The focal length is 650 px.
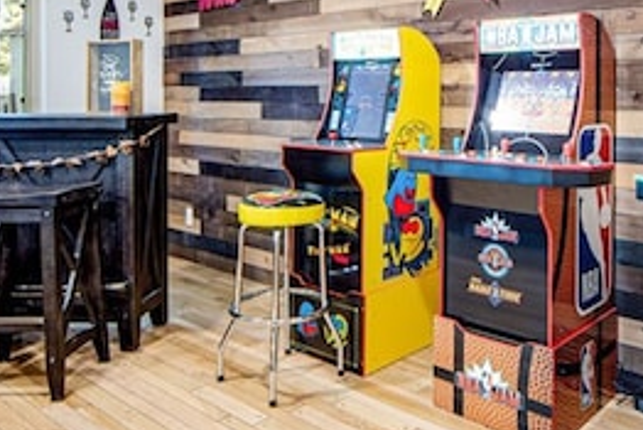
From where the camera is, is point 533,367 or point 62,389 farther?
point 62,389

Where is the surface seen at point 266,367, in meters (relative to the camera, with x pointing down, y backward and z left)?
(0.69, -3.39, 0.22)

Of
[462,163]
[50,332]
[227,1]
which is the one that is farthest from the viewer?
[227,1]

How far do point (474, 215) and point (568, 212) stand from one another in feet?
1.28

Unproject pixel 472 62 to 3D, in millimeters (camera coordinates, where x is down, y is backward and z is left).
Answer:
(-792, -3233, -785)

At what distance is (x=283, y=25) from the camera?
14.2ft

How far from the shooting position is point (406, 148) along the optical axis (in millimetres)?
3193

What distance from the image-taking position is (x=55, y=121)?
3.62m

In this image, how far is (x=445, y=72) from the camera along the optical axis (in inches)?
133

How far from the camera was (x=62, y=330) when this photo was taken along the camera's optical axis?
10.6 ft

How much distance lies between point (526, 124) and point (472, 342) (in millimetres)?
905

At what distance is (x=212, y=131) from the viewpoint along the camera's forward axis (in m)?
5.06

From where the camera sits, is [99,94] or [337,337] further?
[99,94]

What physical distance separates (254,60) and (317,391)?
2.43m

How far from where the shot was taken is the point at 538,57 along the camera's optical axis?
2.56m

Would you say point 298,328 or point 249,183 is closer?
point 298,328

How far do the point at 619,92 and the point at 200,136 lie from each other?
337 centimetres

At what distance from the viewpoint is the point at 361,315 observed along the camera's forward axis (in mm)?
3176

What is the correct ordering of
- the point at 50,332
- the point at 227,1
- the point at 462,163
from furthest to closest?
1. the point at 227,1
2. the point at 50,332
3. the point at 462,163

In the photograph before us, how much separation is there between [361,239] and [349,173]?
1.06ft

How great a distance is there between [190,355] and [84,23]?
2.79 metres

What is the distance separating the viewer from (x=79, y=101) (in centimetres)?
515

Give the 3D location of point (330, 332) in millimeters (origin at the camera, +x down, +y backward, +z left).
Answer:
(539, -3315, -74)
